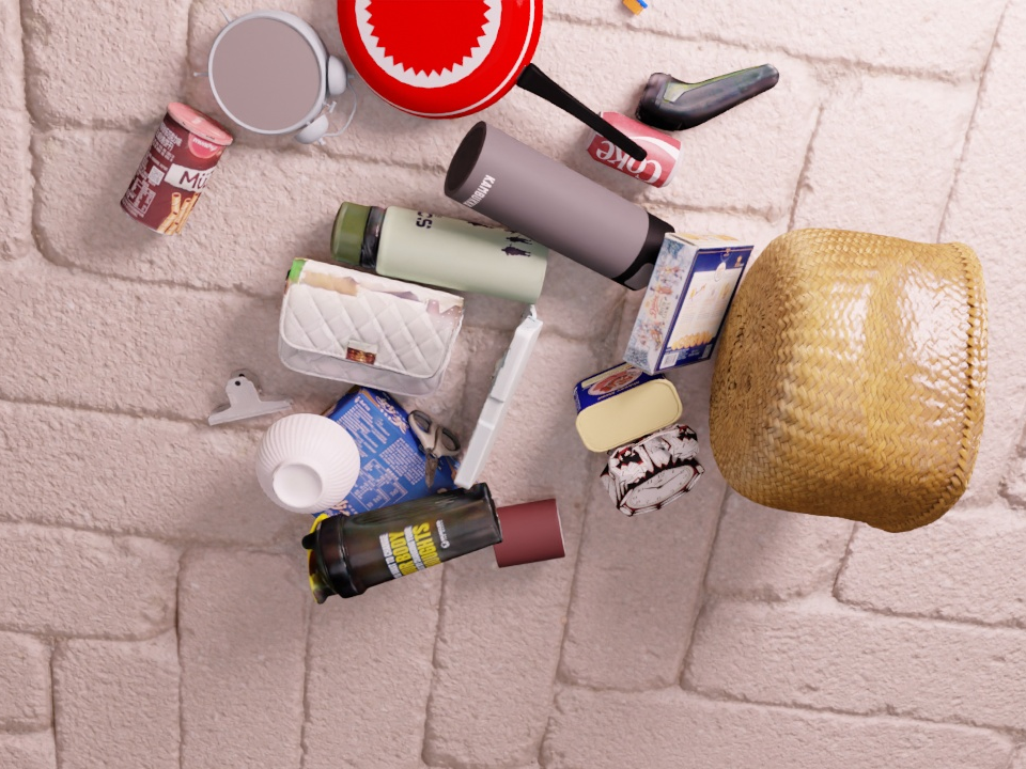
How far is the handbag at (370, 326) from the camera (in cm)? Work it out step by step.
Opposite edges: (280, 310), (451, 351)
True span parallel to the image plane ≈ 19.5 cm
Apparent span = √((451 − 280)² + (351 − 310)²) = 176 px
Focal length ≈ 980 px
Depth = focal length × true span ÷ apparent span = 980 × 19.5 ÷ 176 = 108.6 cm
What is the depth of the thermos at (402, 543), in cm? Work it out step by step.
Opposite edges: (307, 563), (499, 522)
True span parallel to the image plane ≈ 22.3 cm
Apparent span = √((499 − 307)² + (563 − 522)²) = 196 px
Depth = focal length × true span ÷ apparent span = 980 × 22.3 ÷ 196 = 111.5 cm
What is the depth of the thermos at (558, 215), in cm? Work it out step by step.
Opposite edges: (454, 153), (656, 259)
True span parallel to the image plane ≈ 23.6 cm
Apparent span = √((656 − 454)² + (259 − 153)²) = 228 px
Depth = focal length × true span ÷ apparent span = 980 × 23.6 ÷ 228 = 101.4 cm
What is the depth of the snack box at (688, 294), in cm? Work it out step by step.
Opposite edges: (706, 235), (658, 372)
True span parallel to the image plane ≈ 15.7 cm
Apparent span = √((706 − 658)² + (372 − 235)²) = 145 px
Depth = focal length × true span ÷ apparent span = 980 × 15.7 ÷ 145 = 106.1 cm
